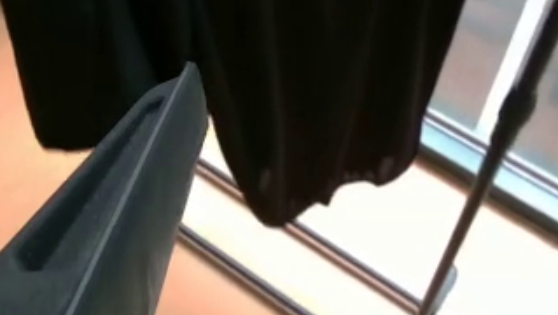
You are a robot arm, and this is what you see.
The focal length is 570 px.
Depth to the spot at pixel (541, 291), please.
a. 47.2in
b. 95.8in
a
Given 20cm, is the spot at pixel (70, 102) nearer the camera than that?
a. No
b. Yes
a
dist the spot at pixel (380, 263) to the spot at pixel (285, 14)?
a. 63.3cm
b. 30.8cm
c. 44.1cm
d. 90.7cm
d
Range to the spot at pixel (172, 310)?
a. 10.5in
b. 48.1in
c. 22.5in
b
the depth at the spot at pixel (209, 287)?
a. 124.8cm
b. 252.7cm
a
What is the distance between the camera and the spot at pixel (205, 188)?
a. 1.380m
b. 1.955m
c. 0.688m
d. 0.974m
a
